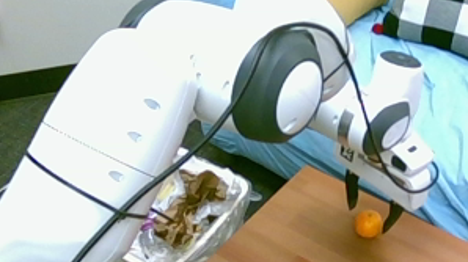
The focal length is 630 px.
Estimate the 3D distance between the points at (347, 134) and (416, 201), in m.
0.209
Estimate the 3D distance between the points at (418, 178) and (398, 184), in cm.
4.5
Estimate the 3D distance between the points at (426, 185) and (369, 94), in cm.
21.5
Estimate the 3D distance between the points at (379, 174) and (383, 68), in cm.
21.8
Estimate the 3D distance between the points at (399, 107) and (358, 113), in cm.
6.7
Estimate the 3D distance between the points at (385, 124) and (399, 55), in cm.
13.2
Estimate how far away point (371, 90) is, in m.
0.957
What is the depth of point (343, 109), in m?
0.953
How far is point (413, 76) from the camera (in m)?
0.970
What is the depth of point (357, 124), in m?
0.942
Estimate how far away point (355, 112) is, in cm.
94.4
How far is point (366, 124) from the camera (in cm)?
93.5
